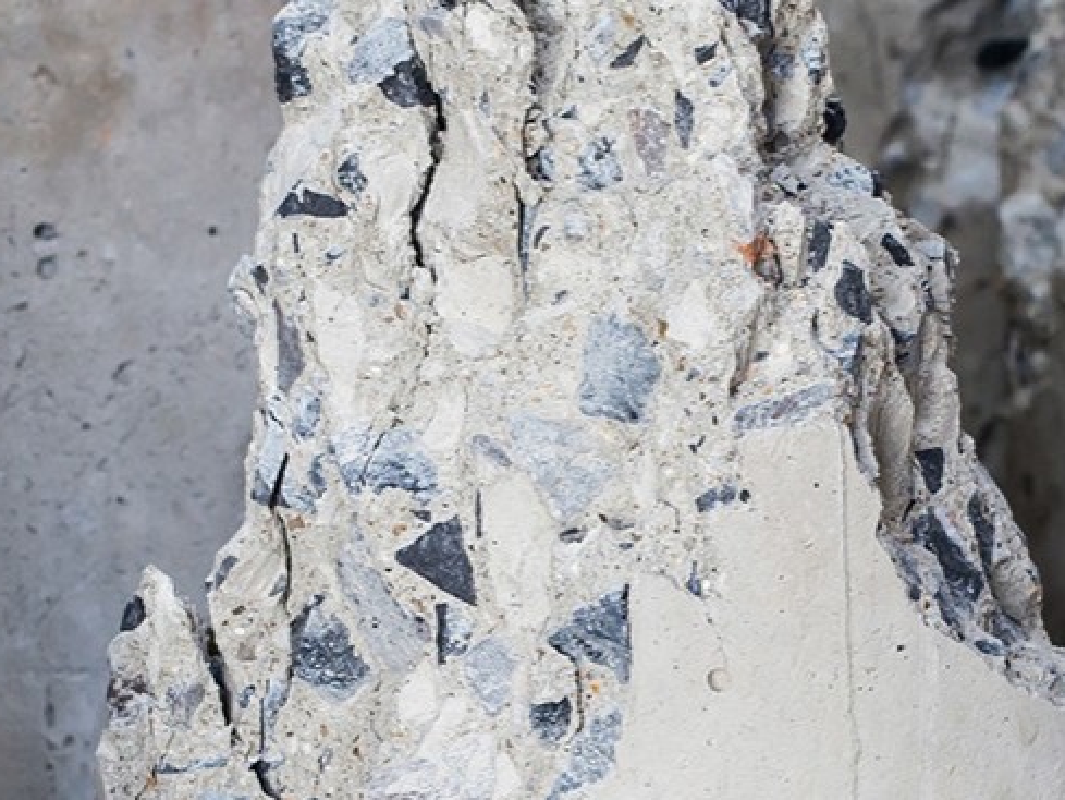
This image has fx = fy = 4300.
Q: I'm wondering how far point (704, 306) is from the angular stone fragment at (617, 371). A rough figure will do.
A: 2 centimetres
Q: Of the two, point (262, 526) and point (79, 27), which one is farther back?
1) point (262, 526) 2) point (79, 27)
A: 2) point (79, 27)
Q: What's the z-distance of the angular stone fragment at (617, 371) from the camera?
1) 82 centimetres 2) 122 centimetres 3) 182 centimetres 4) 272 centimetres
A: 1) 82 centimetres
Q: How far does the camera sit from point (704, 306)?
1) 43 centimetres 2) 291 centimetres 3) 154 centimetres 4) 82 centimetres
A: 4) 82 centimetres
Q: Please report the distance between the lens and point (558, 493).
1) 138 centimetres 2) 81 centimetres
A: 2) 81 centimetres
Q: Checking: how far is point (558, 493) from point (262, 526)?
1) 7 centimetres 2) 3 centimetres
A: 1) 7 centimetres
